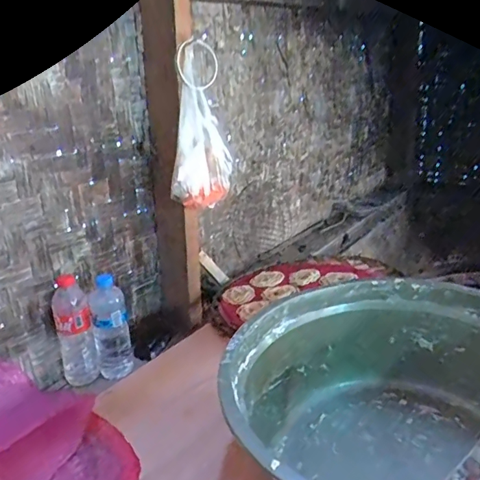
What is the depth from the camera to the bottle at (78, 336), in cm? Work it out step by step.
Edges: (64, 274), (85, 384)
Physical size across the line of sight ~ 22.1 cm
Apparent size = sqrt((85 - 64)**2 + (384 - 274)**2) = 112 px
Focal length ~ 480 px
Distance = focal length * physical size / apparent size = 480 * 22.1 / 112 = 94.7 cm
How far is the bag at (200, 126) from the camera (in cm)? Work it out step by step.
Edges: (209, 45), (198, 207)
Physical size across the line of sight ~ 32.9 cm
Apparent size = sqrt((209 - 198)**2 + (207 - 45)**2) = 162 px
Distance = focal length * physical size / apparent size = 480 * 32.9 / 162 = 97.5 cm
